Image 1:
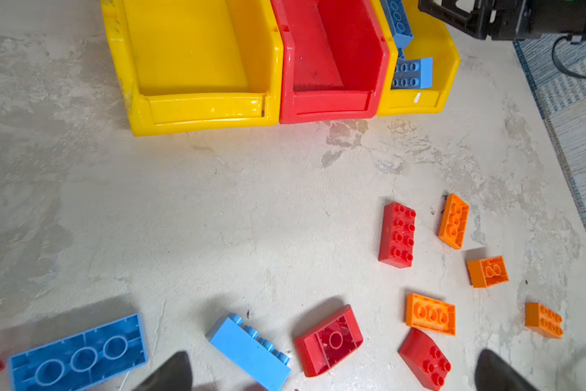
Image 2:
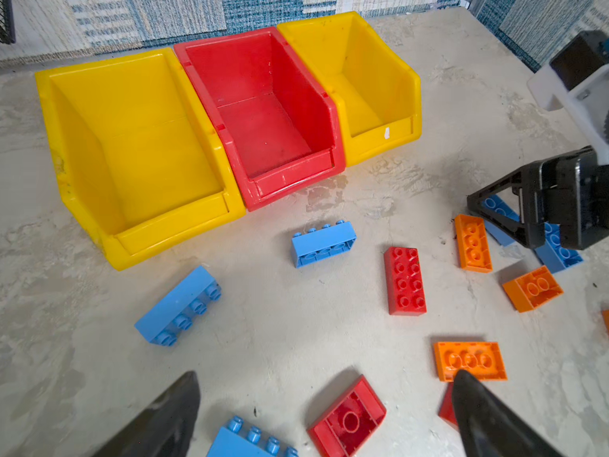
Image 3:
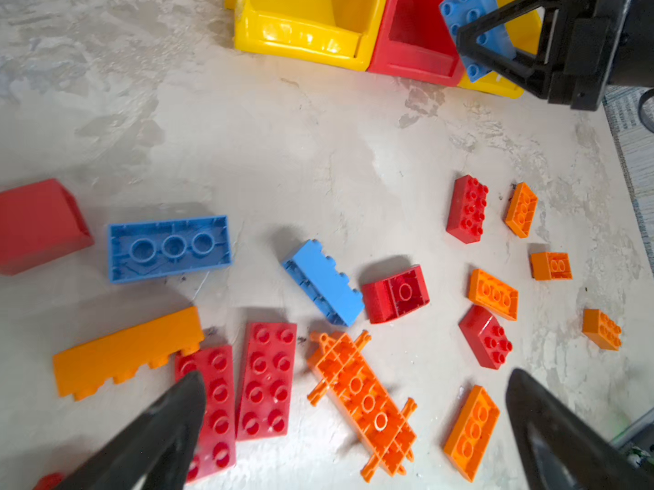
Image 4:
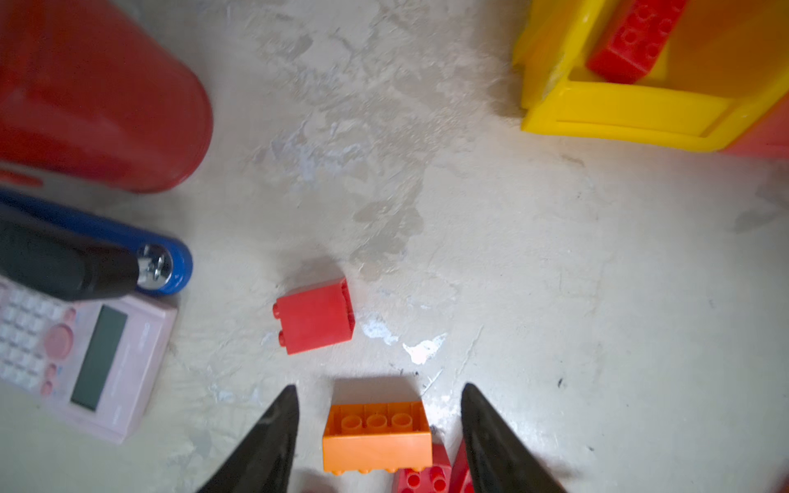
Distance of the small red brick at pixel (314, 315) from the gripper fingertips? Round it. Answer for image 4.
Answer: Around 0.07 metres to the small red brick at pixel (314, 315).
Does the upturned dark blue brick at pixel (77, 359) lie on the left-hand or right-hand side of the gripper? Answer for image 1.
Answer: Pretty sure it's left.
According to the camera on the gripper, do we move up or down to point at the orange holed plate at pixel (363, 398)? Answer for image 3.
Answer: Shift down.
